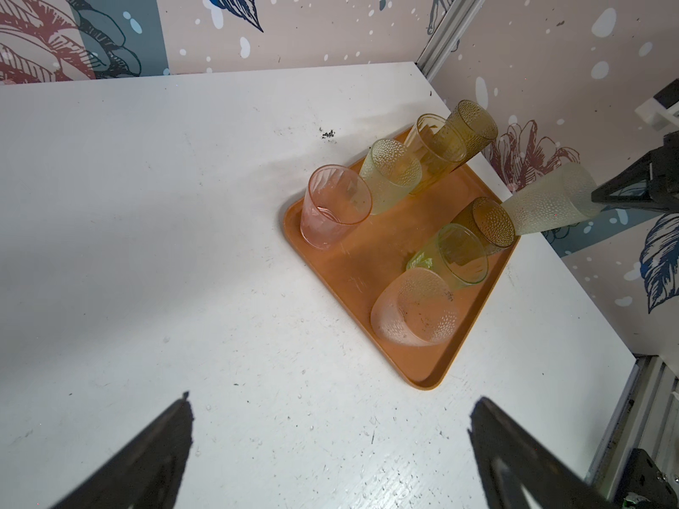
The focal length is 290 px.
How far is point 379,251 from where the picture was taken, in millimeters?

Around 397 millimeters

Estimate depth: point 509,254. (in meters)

Around 0.487 meters

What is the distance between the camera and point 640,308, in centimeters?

Around 54.8 centimeters

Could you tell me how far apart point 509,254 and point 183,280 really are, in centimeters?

Around 48.7 centimeters

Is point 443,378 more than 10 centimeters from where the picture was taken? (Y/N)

Y

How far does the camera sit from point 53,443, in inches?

Around 8.3 inches

